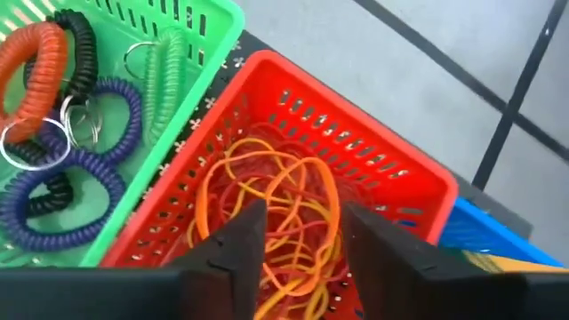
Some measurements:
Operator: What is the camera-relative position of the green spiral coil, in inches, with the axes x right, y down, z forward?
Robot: (-2.3, -2.1, 5.8)
